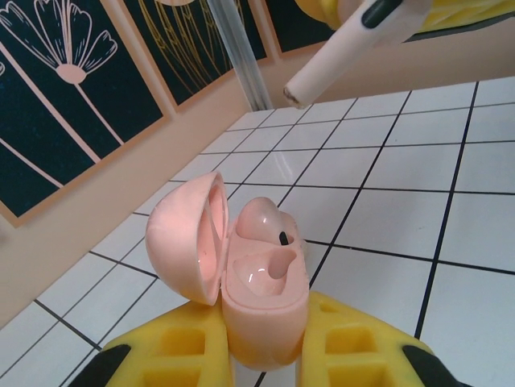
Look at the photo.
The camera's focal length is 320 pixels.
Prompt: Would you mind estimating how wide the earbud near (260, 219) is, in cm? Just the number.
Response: 1.3

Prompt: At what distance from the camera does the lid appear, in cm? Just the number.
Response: 6.7

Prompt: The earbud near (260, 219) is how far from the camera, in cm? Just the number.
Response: 8.9

